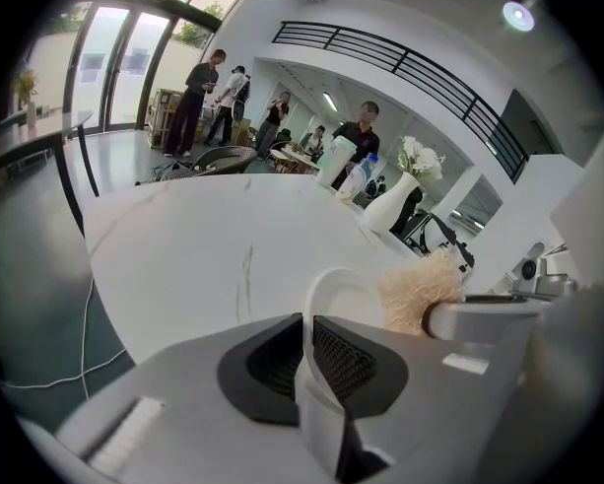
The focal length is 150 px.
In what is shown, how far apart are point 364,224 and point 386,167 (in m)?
5.406

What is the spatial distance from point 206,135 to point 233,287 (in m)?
4.109

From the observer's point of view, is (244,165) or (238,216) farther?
(244,165)

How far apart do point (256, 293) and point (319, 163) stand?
1.681ft

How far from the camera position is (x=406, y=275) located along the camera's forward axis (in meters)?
0.091

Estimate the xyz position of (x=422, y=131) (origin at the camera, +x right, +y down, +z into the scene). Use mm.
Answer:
(2679, -2490, 2303)

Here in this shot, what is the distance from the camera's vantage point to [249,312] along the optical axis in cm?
10.8

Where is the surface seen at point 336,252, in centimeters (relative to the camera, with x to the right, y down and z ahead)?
(5.6, 1.8, 23.8)

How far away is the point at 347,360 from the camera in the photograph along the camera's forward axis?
0.218ft

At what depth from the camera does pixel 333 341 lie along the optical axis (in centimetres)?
7.9

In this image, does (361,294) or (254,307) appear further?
(361,294)

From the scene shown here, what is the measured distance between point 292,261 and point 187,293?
111 millimetres

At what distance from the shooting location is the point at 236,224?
0.173 metres

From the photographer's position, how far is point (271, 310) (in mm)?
119

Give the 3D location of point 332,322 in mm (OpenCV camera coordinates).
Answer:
(21, 56, 94)

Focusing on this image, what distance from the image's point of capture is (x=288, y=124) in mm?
4475

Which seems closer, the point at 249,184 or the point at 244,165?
the point at 249,184

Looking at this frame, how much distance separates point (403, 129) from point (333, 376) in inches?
185.27

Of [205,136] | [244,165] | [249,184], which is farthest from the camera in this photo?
[205,136]

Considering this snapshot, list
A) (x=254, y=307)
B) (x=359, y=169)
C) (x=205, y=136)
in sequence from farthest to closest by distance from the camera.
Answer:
(x=205, y=136)
(x=359, y=169)
(x=254, y=307)

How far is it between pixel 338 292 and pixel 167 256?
16.9 cm

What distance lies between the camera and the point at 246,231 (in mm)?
174

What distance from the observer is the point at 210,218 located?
0.158 m
